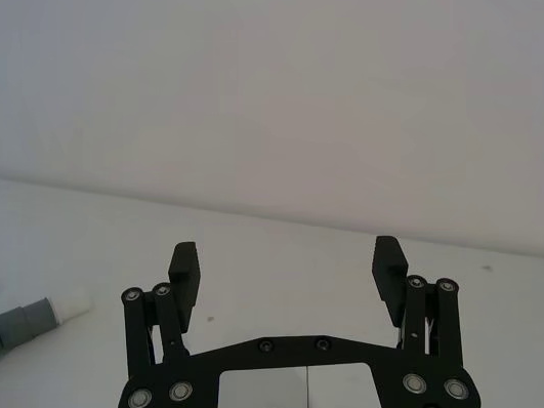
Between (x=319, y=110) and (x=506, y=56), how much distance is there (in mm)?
161

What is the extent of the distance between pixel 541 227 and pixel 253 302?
299 millimetres

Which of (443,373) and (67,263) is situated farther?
(67,263)

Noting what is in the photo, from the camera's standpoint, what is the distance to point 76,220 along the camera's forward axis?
1.376 ft

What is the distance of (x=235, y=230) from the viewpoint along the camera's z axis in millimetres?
421

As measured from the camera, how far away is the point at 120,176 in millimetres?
472

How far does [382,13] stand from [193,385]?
324mm

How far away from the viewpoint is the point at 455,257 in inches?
15.53

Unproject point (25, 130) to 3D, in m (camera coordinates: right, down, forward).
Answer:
(-0.286, -0.085, 0.464)

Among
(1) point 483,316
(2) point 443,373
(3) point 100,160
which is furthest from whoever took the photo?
(3) point 100,160

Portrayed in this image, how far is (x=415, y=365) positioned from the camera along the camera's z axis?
11.2 centimetres

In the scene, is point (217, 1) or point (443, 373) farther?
point (217, 1)

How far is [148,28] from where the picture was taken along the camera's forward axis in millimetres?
378

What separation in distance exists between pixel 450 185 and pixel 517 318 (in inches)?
5.31

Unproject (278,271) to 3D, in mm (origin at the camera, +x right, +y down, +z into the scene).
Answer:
(5, 61, 365)

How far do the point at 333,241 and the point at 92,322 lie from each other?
233 millimetres

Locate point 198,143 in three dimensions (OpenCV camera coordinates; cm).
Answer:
(-7.9, -6.5, 43.0)

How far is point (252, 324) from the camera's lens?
31.0 cm

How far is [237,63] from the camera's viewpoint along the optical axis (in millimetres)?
378

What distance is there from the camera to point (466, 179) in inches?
15.40

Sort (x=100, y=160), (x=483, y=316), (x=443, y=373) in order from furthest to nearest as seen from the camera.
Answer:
(x=100, y=160) > (x=483, y=316) > (x=443, y=373)

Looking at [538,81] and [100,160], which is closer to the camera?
[538,81]

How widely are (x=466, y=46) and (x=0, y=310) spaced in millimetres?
433
